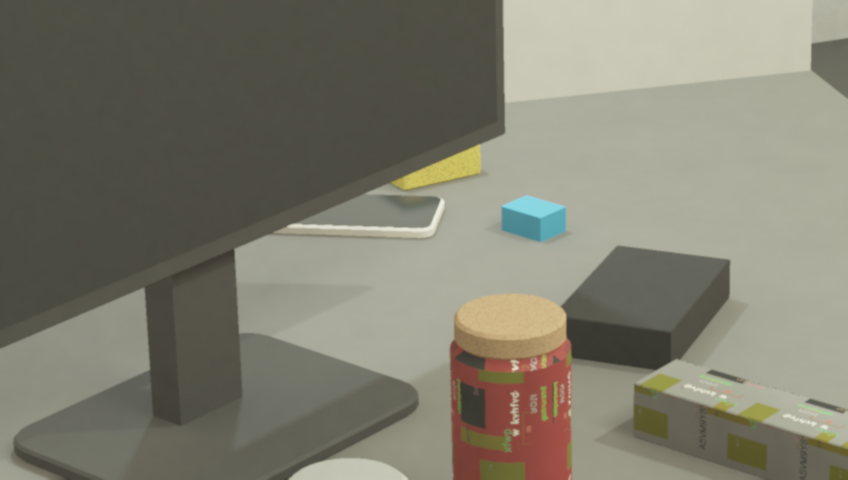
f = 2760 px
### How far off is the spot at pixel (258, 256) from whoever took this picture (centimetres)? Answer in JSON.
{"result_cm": 201}

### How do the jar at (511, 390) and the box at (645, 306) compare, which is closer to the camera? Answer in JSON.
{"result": "jar"}

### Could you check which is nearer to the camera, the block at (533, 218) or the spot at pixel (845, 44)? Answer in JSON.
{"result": "block at (533, 218)"}

